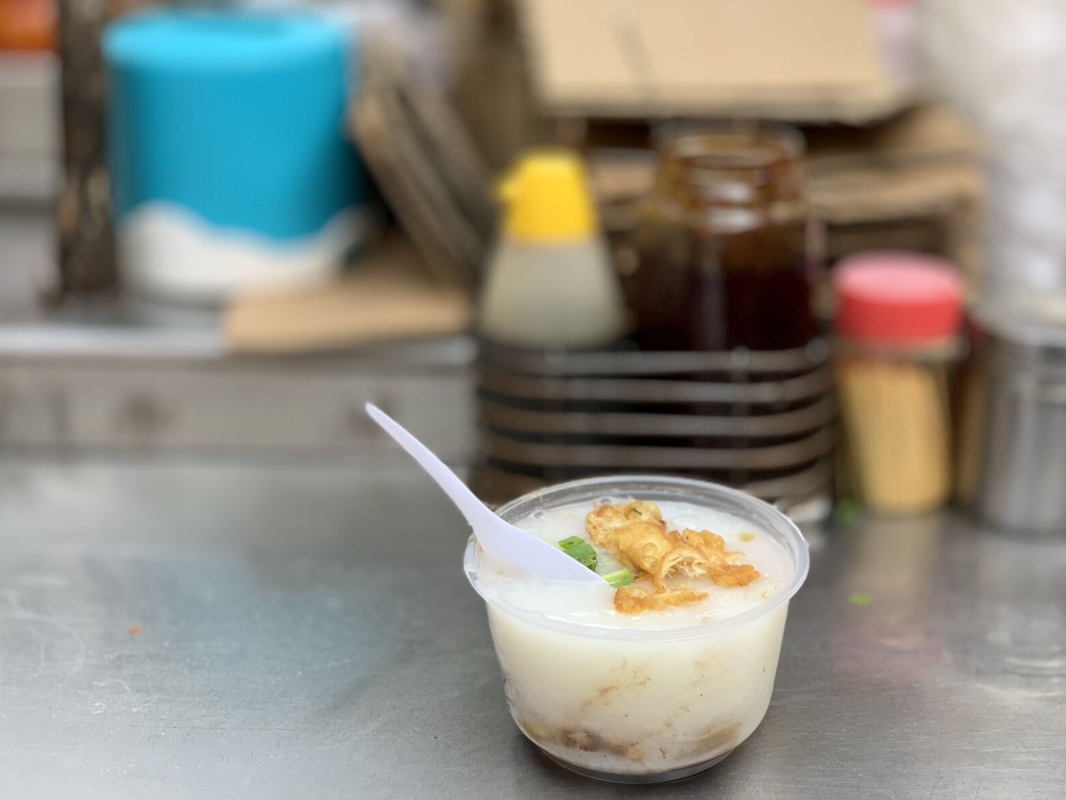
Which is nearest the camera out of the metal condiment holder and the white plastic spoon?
The white plastic spoon, it seems.
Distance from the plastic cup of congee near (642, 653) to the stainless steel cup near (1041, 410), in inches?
10.5 inches or so.
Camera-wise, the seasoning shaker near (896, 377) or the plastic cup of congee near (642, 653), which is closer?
The plastic cup of congee, I think.
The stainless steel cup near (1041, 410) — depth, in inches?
About 37.8 inches.
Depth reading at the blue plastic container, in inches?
About 41.5 inches.
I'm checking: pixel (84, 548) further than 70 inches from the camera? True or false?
false
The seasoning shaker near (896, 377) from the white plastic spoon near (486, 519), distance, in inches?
roughly 10.0 inches
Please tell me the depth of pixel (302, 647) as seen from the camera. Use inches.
Close to 34.9 inches.
